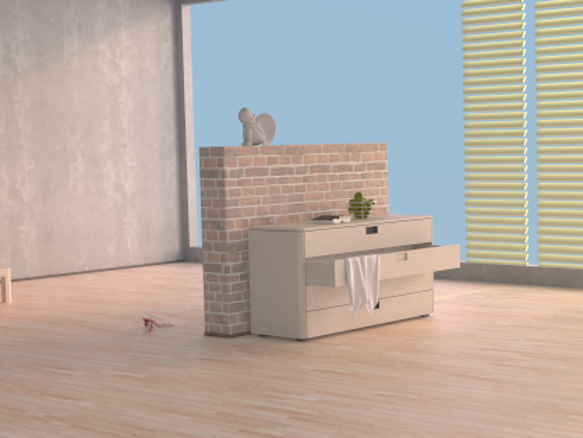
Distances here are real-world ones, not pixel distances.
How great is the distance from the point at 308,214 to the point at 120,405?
2.41 metres

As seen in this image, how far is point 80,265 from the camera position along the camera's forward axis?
10.6 m

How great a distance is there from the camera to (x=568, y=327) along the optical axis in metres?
6.87

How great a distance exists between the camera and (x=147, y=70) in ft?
36.5

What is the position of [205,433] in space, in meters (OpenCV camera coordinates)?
(-0.32, 0.80, 4.63)

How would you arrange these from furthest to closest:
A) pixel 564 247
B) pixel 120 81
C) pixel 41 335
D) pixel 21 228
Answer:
pixel 120 81, pixel 21 228, pixel 564 247, pixel 41 335

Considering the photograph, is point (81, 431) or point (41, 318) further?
point (41, 318)

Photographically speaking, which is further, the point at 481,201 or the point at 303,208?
the point at 481,201

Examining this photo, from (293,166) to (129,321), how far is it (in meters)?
1.44

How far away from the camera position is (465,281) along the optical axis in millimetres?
9255

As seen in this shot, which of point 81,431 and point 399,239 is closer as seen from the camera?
point 81,431

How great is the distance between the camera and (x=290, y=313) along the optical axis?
21.9 feet

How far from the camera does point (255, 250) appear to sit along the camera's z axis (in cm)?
684

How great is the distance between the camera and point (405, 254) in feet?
22.7

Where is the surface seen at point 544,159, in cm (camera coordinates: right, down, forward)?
(181, -43, 877)

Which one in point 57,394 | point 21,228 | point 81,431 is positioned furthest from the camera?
point 21,228

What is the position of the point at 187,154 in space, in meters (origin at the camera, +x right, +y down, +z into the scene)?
(-0.94, -0.59, 11.36)

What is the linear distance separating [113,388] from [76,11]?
567 centimetres

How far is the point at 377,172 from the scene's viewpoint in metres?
7.76

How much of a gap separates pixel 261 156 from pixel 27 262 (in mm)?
3861

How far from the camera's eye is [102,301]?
28.4 ft

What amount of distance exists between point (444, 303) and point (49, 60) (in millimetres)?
4222

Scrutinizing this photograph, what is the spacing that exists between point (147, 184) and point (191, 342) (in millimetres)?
4540
